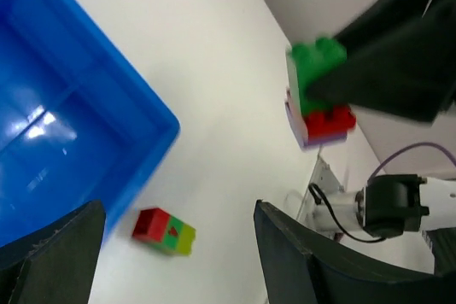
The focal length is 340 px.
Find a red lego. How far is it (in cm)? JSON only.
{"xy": [336, 121], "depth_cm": 22.4}
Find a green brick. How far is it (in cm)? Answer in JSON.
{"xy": [310, 61], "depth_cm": 21.1}
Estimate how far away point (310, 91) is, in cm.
21.5
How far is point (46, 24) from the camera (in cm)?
27.9
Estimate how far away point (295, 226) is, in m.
0.108
